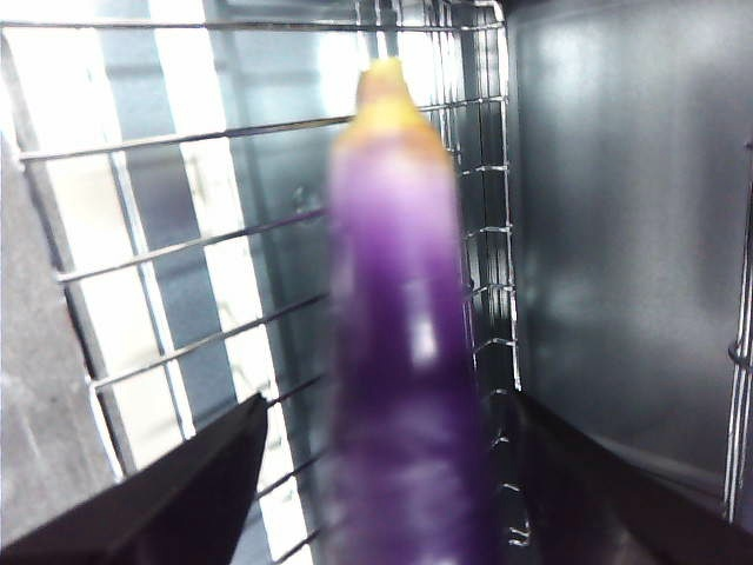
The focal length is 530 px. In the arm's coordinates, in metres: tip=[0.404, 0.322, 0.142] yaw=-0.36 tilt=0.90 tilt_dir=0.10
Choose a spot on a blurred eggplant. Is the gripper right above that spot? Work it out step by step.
Blurred eggplant: pixel (406, 353)
Going straight down, the gripper lands at: (166, 356)
Error right in the picture ≈ 0.016 m
Error up in the picture ≈ 0.010 m
Picture right, in the arm's axes = (cos(yaw), sin(yaw)) = (cos(-0.36), sin(-0.36)) = (0.936, -0.352)
Picture up, in the arm's axes = (-sin(yaw), cos(yaw)) = (0.352, 0.936)
Move = error right × picture right + error up × picture up = 0.016 × (0.936, -0.352) + 0.010 × (0.352, 0.936) = (0.018, 0.004) m
Target = tip + move = (0.404, 0.322) + (0.018, 0.004) = (0.422, 0.326) m
Distance to move = √(0.018² + 0.004²) = 0.018 m
Lined up (within 0.02 m)? 0.018 < 0.02, so yes
